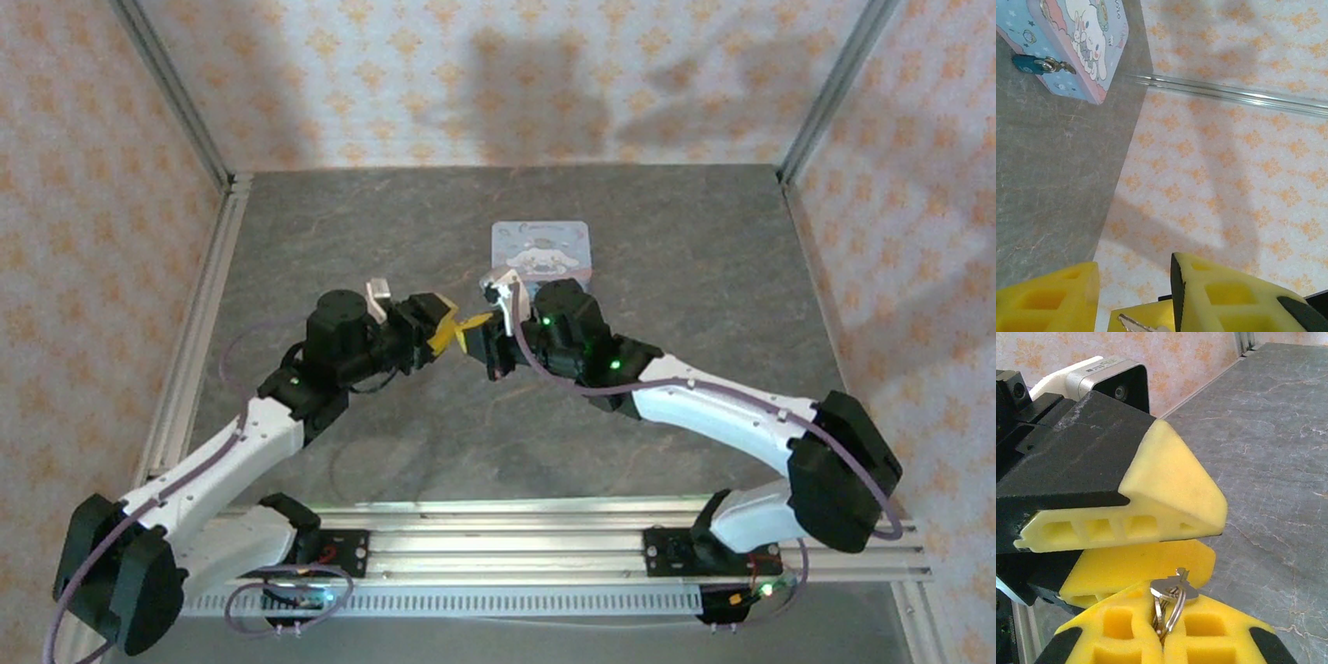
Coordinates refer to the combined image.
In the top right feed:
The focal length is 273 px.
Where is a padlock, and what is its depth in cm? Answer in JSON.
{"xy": [1034, 65], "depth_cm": 29.5}
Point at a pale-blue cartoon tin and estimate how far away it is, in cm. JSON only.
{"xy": [1086, 42], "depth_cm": 29.1}
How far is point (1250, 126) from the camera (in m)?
0.806
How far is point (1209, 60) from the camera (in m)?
0.741
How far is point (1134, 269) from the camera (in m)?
0.752
